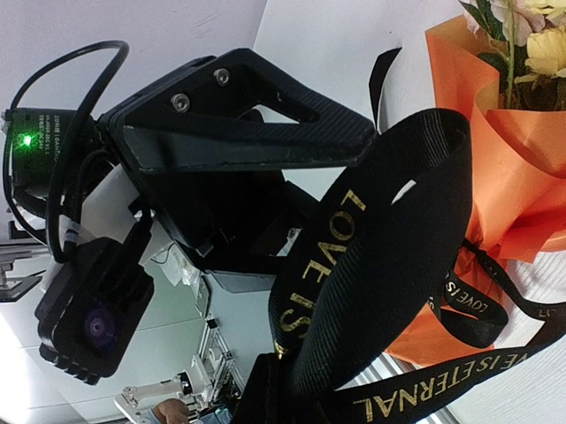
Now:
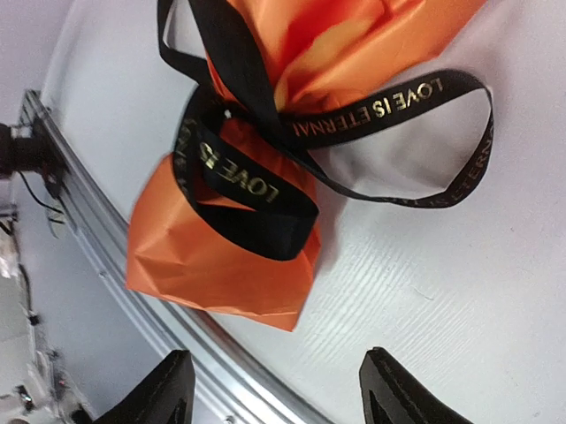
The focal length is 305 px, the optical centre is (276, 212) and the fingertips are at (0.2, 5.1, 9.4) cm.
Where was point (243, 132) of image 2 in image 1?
[469, 261]
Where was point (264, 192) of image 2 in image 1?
[480, 307]
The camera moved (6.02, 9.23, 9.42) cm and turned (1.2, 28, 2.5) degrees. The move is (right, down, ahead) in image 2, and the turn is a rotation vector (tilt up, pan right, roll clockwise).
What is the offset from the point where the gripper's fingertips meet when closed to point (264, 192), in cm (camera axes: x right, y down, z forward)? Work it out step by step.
Same point in image 1: (480, 307)
Lens distortion: too large to triangulate
Estimated depth ≈ 16.4 cm
Right of the camera = (x − centre x) × depth ÷ focal length = (264 − 276) × 16.4 ÷ 305 = -0.6 cm
Down from the camera = (y − centre y) × depth ÷ focal length = (192 − 212) × 16.4 ÷ 305 = -1.1 cm
Offset = (right, down, depth) − fingertips = (-0.6, -1.1, 16.4) − (0.2, 5.1, 9.4) = (-0.8, -6.2, 7.0) cm
Between the fingers? no
